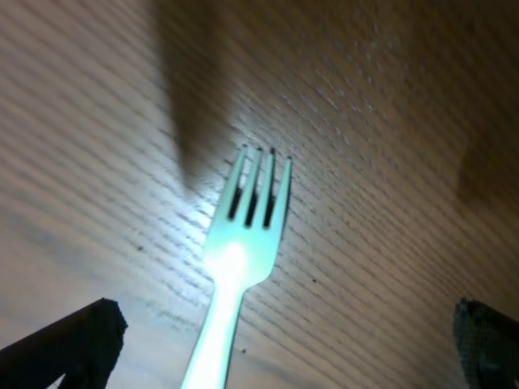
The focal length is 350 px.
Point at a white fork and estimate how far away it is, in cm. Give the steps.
Pixel: (242, 242)
Endpoints: (204, 264), (262, 279)
Apparent size = √((262 - 204)² + (279 - 264)²) = 60 px
Actual size ≈ 2.2 cm
Depth = focal length · actual size / apparent size = 350 · 2.2 / 60 = 12.8 cm
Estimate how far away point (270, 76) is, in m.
0.107
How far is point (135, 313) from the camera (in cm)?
15.6
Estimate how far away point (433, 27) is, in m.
0.100
